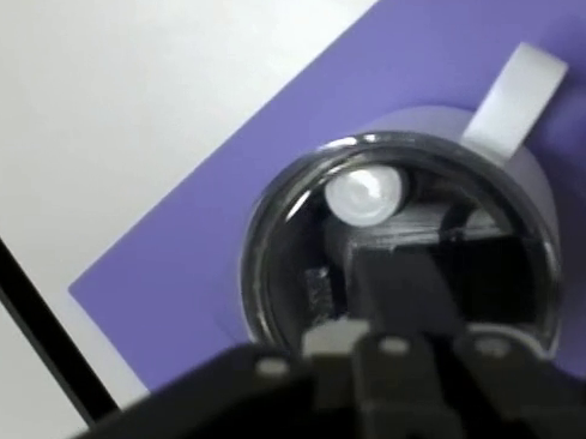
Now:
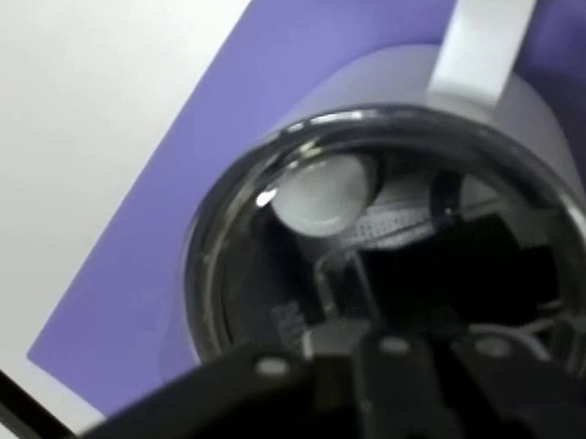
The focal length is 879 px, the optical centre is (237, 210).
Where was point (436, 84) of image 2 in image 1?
[468, 133]
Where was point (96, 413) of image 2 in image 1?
[113, 350]
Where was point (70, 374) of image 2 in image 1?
[100, 312]
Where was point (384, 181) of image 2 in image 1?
[413, 194]
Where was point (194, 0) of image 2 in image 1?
[287, 30]
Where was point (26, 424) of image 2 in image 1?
[48, 348]
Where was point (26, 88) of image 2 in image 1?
[131, 66]
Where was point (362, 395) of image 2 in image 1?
on the gripper
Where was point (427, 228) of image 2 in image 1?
[438, 235]
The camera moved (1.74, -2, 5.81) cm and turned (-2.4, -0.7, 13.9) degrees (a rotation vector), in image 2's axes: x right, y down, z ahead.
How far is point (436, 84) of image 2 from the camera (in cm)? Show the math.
Match in image 1: (468, 133)
Lens distortion: small
Corrected for the turn = (468, 133) rotated by (2.4, 0.7, -13.9) degrees = (451, 41)
Disparity in y = 41 - 84 = -43 px
Pixels from centre = 41 - 210 = -169 px
Depth = (focal length · move down - pixels from centre · move ahead) / disparity = (879 · (-2) - (-169) · 5.81) / (-43) = (-1758 - (-981.89)) / (-43) = -776.11 / (-43) = 18.0 cm
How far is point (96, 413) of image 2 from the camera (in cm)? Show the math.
Match in image 1: (113, 350)
Lens distortion: small
Corrected for the turn = (113, 350) rotated by (2.4, 0.7, -13.9) degrees = (157, 337)
Disparity in y = 337 - 413 = -76 px
Pixels from centre = 337 - 210 = 127 px
Depth = (focal length · move down - pixels from centre · move ahead) / disparity = (879 · (-2) - 127 · 5.81) / (-76) = (-1758 - 737.87) / (-76) = -2495.87 / (-76) = 32.8 cm
